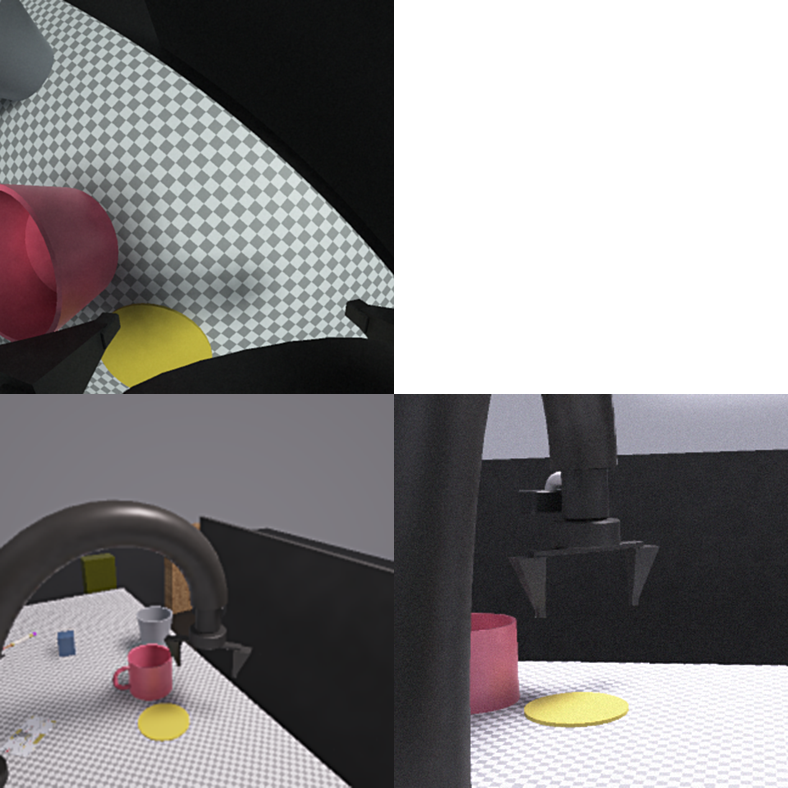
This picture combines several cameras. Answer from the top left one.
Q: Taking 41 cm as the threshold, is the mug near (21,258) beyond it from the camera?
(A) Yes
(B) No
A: B
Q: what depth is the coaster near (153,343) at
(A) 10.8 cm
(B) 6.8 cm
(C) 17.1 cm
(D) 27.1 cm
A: C
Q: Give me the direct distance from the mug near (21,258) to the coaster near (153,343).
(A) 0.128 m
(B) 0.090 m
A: A
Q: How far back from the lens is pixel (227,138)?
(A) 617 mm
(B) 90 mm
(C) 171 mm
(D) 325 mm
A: C
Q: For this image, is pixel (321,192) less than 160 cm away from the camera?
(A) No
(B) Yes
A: B
